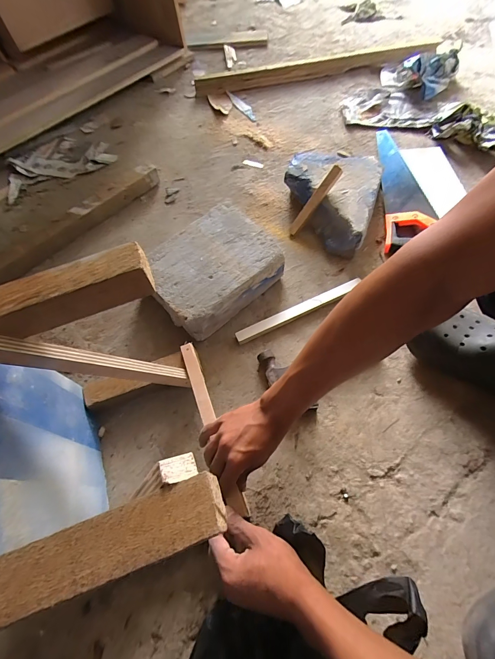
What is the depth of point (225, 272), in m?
0.592
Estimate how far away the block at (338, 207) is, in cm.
69.0
